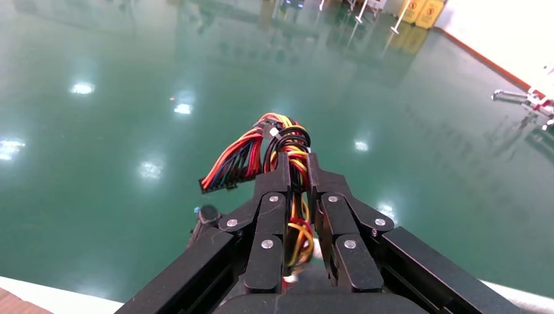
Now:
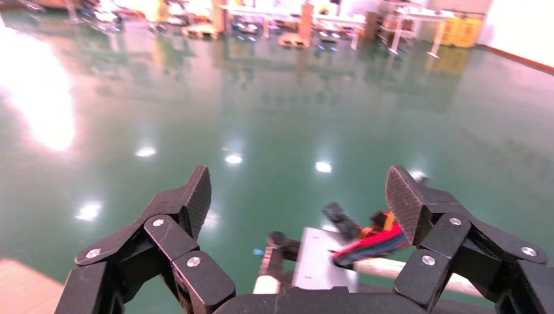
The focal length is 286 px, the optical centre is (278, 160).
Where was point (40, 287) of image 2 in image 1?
out of view
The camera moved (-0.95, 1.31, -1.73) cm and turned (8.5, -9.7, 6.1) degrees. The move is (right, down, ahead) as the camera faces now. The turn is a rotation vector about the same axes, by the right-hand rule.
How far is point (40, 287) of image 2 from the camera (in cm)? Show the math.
In image 1: out of view, so can't triangulate
Depth by eye ≈ 40.0 cm
